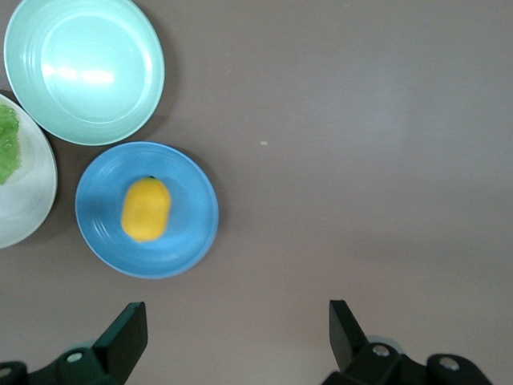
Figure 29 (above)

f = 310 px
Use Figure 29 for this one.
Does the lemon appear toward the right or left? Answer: Left.
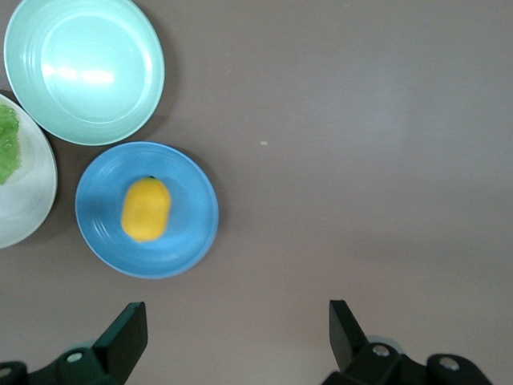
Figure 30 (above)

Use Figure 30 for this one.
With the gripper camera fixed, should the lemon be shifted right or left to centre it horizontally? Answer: Right.
